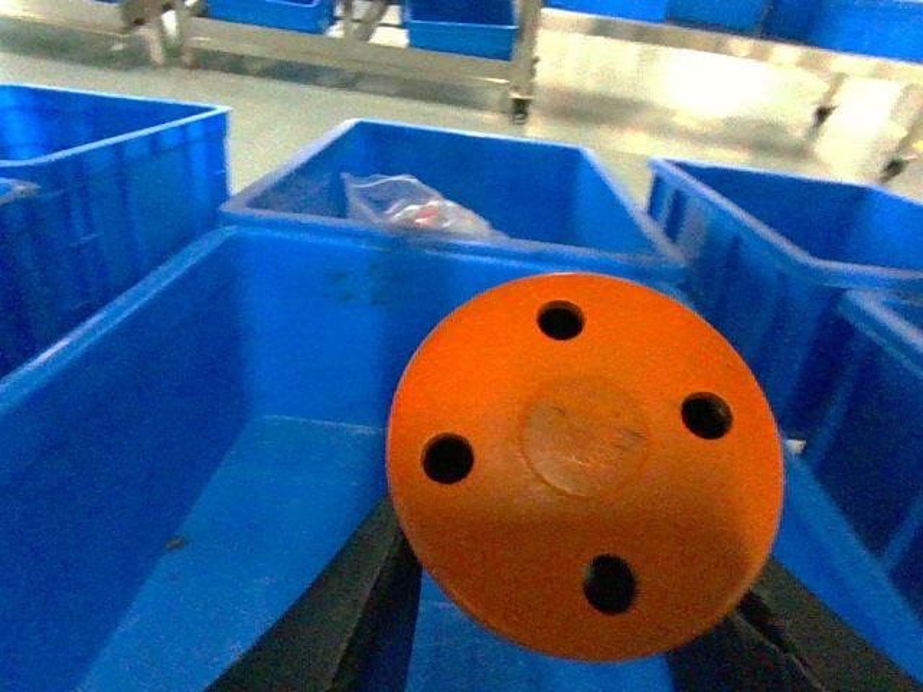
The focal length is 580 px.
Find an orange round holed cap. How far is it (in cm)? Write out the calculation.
Location: (584, 447)
Edge pixels: (388, 467), (780, 467)
Size in pixels = 780 − 388 = 392 px
True size ≈ 4.4 cm
Distance from the camera = focal length × true size / size in pixels = 580 × 4.4 / 392 = 6.5 cm
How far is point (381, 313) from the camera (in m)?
0.42
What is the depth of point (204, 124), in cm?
73.4
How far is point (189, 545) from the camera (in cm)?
34.9
